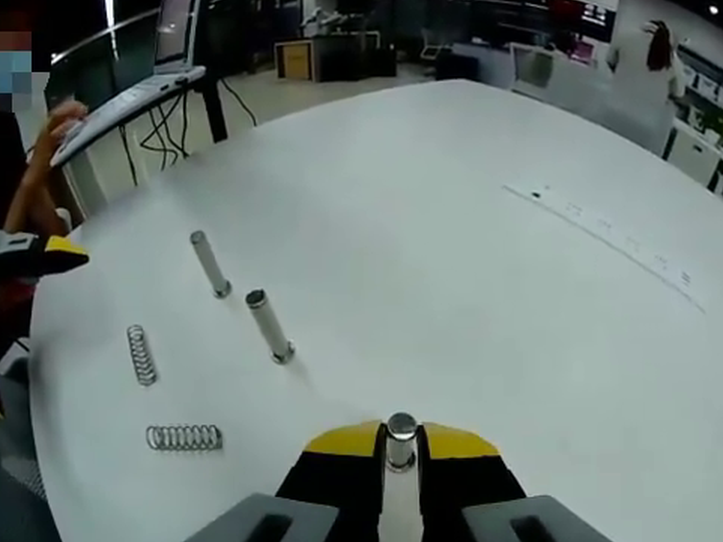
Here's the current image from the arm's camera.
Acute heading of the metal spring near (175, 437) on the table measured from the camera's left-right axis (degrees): 8
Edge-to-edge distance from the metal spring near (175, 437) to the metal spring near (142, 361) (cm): 3.6
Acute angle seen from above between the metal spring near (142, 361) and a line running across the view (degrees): 52
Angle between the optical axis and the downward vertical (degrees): 45
